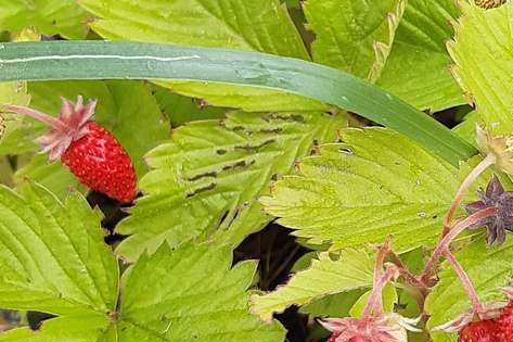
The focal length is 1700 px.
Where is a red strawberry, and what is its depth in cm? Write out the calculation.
Location: (86, 149)
Opposite edges: (12, 103), (135, 194)
Apparent size = √((135 − 12)² + (194 − 103)²) = 153 px
Actual size ≈ 2.6 cm
Depth = focal length × actual size / apparent size = 1700 × 2.6 / 153 = 28.9 cm
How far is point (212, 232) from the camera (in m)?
0.30
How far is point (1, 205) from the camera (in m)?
0.30
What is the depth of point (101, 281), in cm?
29.9
